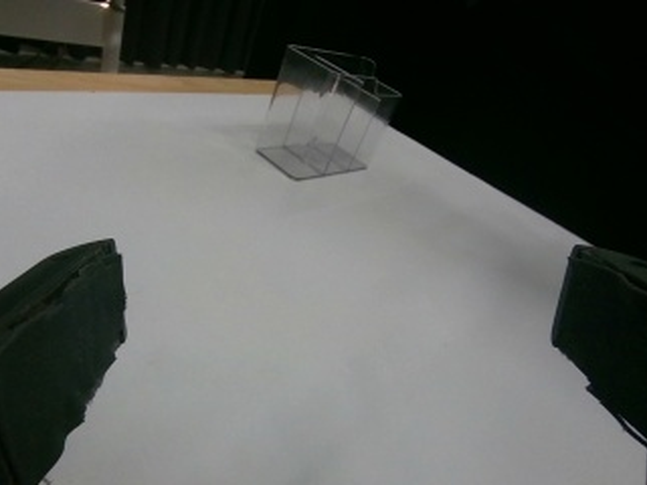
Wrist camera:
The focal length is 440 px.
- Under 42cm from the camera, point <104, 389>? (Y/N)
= Y
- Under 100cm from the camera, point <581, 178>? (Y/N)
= Y
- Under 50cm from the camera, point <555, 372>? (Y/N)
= Y
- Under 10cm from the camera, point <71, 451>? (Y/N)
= N
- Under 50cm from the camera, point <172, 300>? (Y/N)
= Y
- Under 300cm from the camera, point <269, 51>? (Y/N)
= Y
